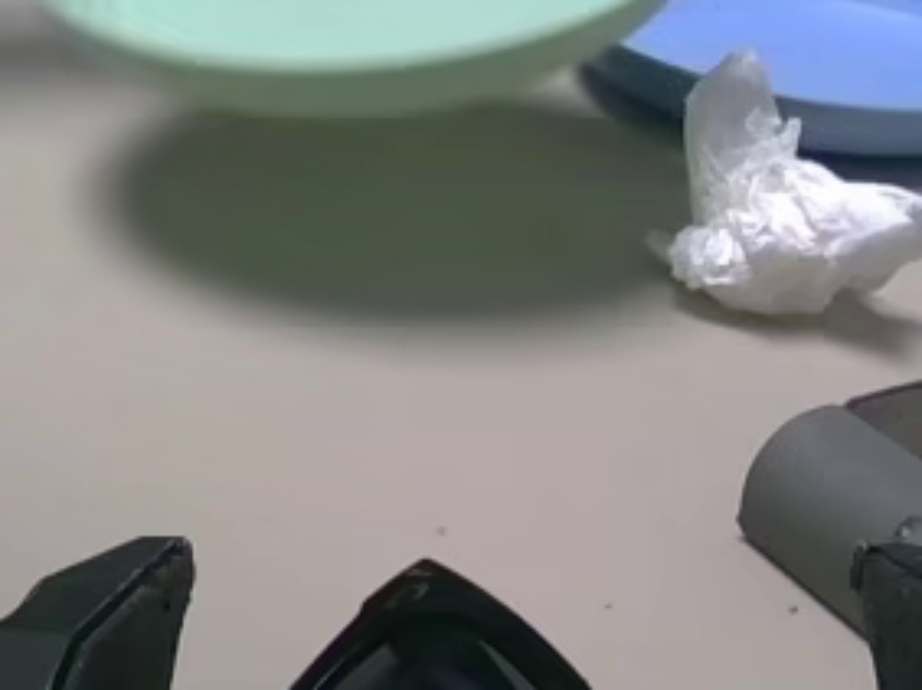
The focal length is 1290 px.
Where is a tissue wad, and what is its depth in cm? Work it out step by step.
Position in the image: (786, 237)
Edges: (686, 146), (873, 289)
Size in pixels = sqrt((873 - 686)**2 + (289 - 146)**2) = 235 px
True size ~ 6.0 cm
Distance from the camera = focal length * true size / size in pixels = 1290 * 6.0 / 235 = 32.9 cm
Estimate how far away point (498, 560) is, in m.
0.24
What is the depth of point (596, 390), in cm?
29.5
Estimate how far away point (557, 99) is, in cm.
44.8
